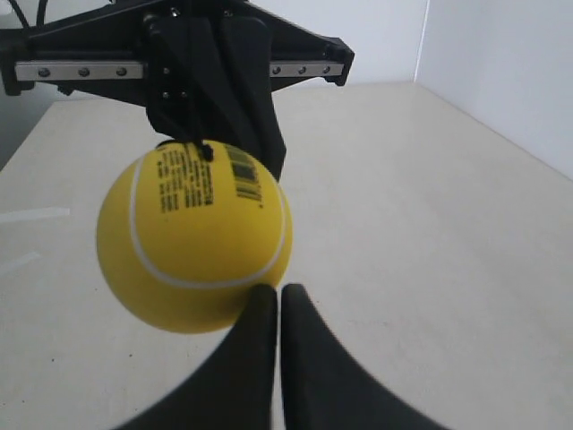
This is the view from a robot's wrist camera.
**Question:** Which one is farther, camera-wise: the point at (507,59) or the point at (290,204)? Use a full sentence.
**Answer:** Given the point at (507,59) and the point at (290,204), the farther one from the lens is the point at (507,59).

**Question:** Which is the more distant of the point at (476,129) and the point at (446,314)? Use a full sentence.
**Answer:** Of the pair the point at (476,129) and the point at (446,314), the one farther out is the point at (476,129).

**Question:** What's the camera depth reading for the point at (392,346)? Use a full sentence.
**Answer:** From the look of it, the point at (392,346) is 31.7 cm from the camera.

